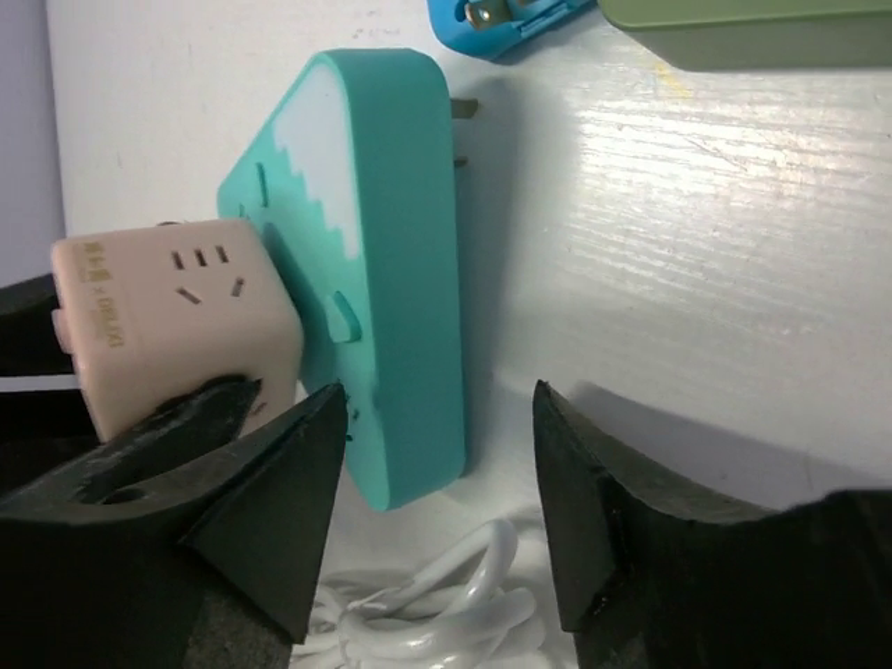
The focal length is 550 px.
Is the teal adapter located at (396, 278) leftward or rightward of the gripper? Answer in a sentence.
In the photo, the teal adapter is found to the left of the gripper.

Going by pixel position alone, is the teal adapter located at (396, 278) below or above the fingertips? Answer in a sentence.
In the picture, the teal adapter located at (396, 278) is above the fingertips.

